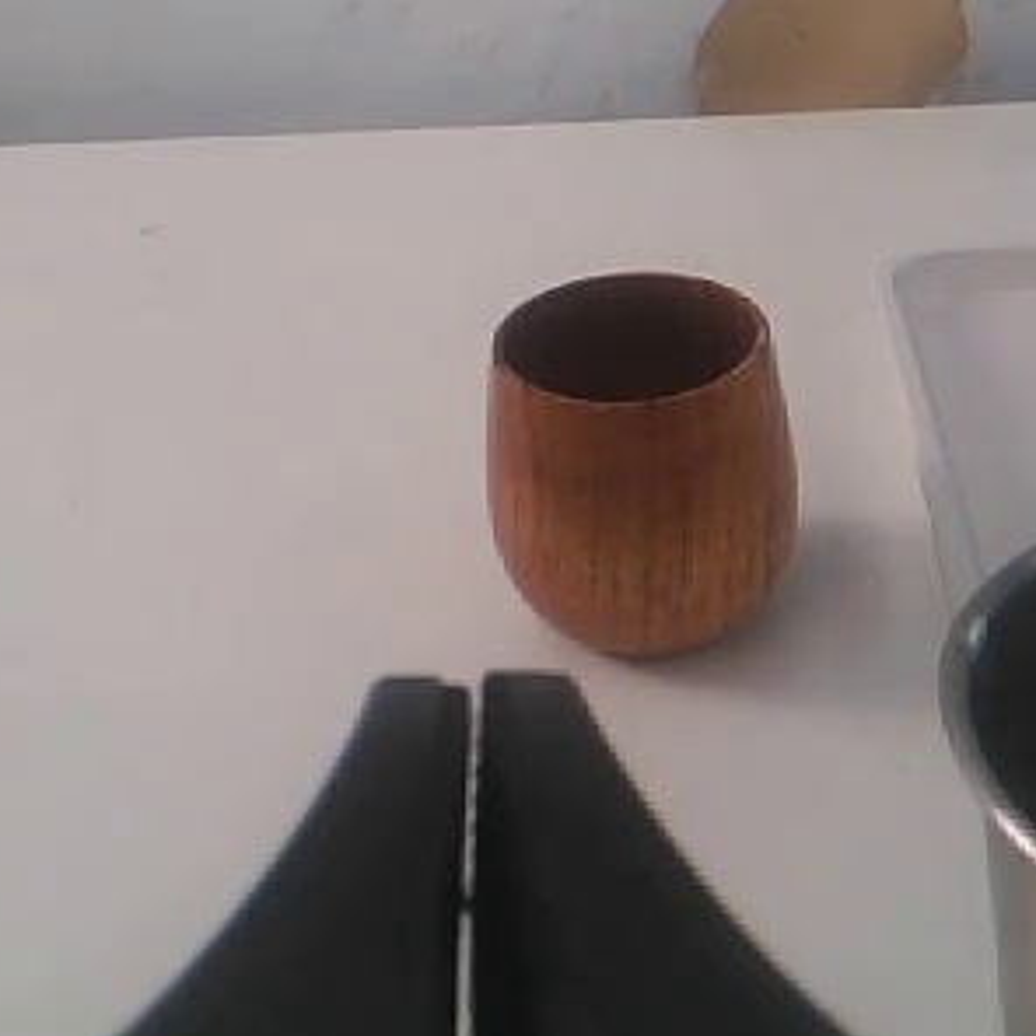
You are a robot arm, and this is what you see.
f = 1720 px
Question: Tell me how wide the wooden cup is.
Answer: 7.0 cm

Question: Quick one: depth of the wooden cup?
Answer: 37.9 cm

